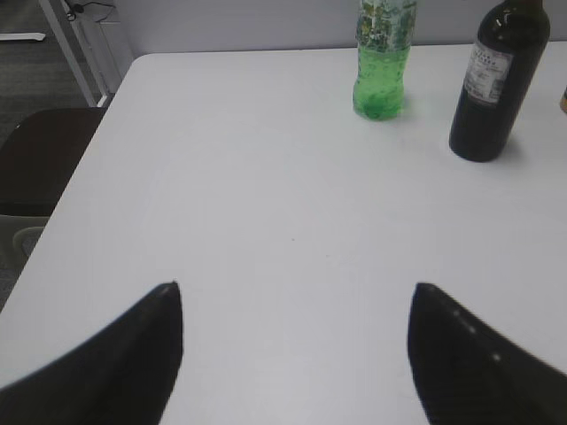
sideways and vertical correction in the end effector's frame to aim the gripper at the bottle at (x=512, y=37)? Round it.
right by 19 centimeters and up by 7 centimeters
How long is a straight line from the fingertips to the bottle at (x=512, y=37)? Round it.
37 centimeters
